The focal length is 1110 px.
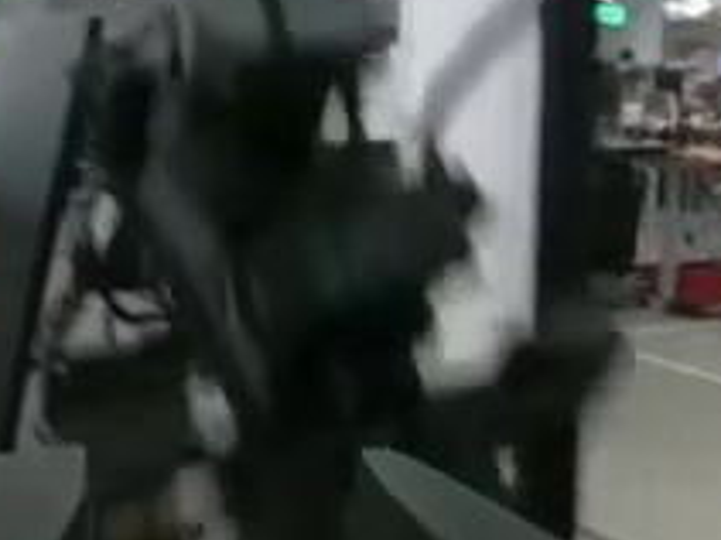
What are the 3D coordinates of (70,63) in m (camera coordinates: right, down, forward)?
(-0.265, -0.190, 0.986)

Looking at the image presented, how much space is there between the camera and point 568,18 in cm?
79.8

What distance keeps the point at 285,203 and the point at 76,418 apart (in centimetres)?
32.6

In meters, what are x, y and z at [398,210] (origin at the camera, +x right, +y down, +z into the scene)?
(0.009, -0.016, 0.312)

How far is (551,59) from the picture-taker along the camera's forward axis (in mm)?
805

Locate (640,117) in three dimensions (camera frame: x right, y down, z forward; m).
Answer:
(1.355, -0.759, 5.980)

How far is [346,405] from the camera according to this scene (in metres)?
0.322

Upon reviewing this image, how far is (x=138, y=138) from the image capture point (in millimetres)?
392

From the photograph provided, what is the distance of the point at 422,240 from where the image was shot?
310mm

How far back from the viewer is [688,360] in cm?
528.8

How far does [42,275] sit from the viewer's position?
989 millimetres

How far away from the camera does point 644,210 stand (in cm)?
612.0

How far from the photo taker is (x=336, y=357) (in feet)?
1.056

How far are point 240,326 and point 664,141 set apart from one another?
5.907 meters
